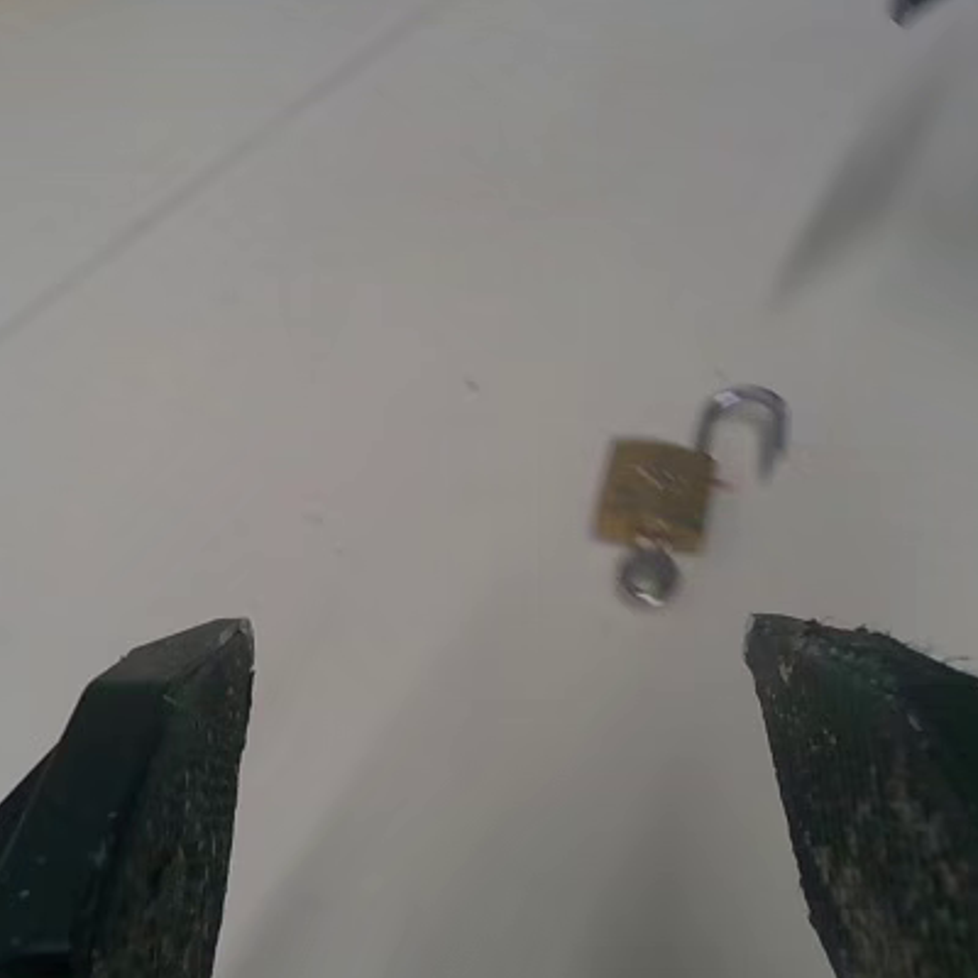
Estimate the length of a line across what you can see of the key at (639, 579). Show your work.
Actual span ≈ 1.3 cm
Edge pixels: (617, 579), (678, 579)
Span in the image = 678 - 617 = 61 px
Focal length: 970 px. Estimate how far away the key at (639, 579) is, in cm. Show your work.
Depth = focal length * actual span / span in the image = 970 * 1.3 / 61 = 20.7 cm
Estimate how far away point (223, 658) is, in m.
0.091
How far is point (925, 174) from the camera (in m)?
0.287
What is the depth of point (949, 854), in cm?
6.7
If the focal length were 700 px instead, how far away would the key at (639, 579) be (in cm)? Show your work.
Depth = focal length * actual span / span in the image = 700 * 1.3 / 61 = 14.9 cm
